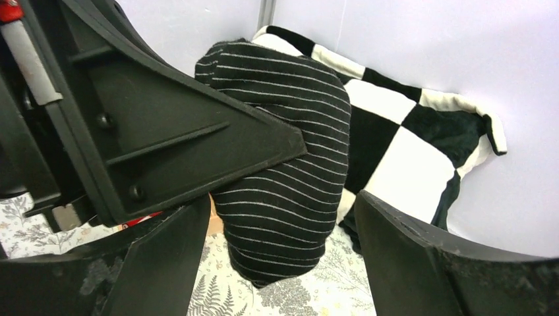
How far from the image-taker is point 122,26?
0.409ft

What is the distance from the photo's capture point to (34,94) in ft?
0.308

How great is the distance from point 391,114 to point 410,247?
0.512 meters

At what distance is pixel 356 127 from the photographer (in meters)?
0.551

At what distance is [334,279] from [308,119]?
490 millimetres

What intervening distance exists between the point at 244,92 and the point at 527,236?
2.465ft

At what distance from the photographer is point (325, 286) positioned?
527 mm

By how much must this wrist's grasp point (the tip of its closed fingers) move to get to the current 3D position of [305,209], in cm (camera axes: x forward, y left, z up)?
(-2.5, -1.1, -0.2)

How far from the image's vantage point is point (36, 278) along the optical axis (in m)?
0.047

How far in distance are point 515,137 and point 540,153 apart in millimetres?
50

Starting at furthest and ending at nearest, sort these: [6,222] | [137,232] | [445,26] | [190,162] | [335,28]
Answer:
[335,28]
[445,26]
[6,222]
[190,162]
[137,232]

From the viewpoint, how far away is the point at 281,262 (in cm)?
12.5

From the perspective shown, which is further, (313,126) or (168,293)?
(313,126)

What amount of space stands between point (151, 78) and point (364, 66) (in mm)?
665

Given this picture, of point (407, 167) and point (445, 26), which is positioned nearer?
point (407, 167)

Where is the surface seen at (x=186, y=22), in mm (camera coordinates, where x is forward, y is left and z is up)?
(645, 218, 317)

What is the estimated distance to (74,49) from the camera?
3.95 inches

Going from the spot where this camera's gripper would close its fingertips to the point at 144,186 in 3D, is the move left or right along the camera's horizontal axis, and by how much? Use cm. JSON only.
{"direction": "left", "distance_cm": 5.5}

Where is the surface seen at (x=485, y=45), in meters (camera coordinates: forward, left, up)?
(0.531, -0.383, 0.219)

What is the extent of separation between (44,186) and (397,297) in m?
0.125

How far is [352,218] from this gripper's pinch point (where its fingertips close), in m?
0.451

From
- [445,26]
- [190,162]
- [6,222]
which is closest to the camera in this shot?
[190,162]

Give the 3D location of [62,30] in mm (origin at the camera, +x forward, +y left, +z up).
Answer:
(98, 76, 45)

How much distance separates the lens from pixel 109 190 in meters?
0.101

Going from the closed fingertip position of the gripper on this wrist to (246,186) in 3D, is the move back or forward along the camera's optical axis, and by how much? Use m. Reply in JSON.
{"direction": "back", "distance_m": 0.028}

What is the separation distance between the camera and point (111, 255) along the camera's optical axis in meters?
0.068

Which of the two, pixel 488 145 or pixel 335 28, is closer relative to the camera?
pixel 488 145
